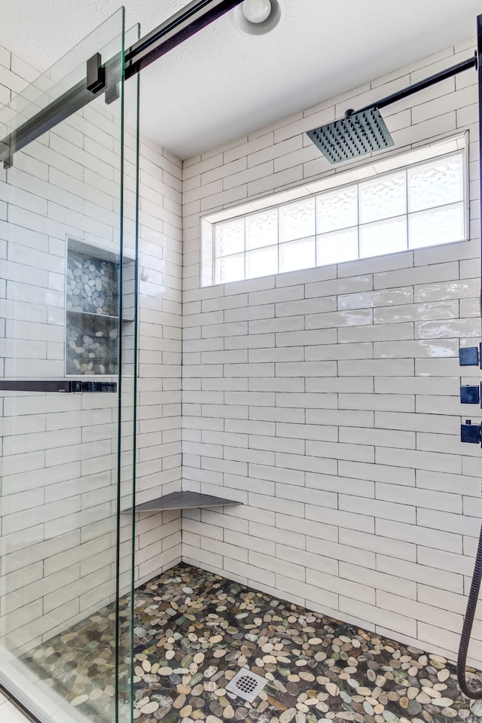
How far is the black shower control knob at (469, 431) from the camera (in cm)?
120.8
